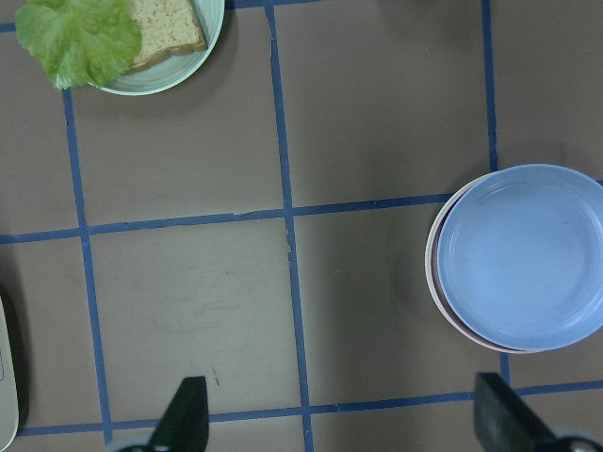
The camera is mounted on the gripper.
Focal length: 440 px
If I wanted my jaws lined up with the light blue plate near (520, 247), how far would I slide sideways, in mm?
right: 239 mm
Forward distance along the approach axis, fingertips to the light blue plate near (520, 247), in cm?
34.7 cm
